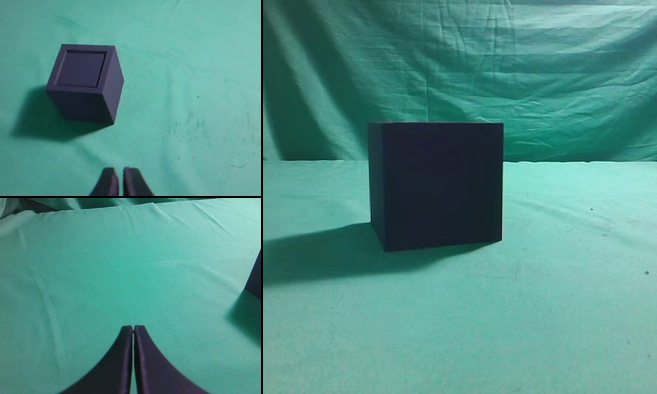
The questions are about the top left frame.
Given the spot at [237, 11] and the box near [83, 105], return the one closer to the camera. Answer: The box near [83, 105].
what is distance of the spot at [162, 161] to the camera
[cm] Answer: 41.6 cm.
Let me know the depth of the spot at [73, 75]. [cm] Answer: 41.5 cm.
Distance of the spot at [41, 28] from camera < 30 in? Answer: Yep.
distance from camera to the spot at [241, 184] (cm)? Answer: 38.5 cm.
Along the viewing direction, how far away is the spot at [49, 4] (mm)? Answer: 632 mm.
